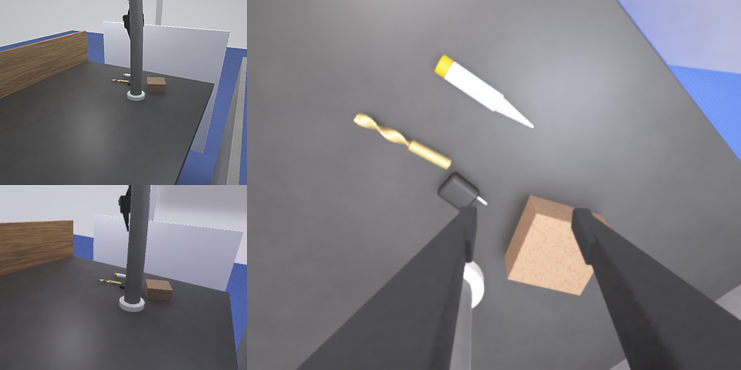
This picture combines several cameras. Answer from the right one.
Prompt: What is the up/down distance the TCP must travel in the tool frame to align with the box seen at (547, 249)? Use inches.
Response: down 5.7in

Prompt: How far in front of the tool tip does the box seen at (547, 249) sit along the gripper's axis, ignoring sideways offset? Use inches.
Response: 7.6in

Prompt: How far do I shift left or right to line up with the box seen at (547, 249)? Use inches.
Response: right 1.8in

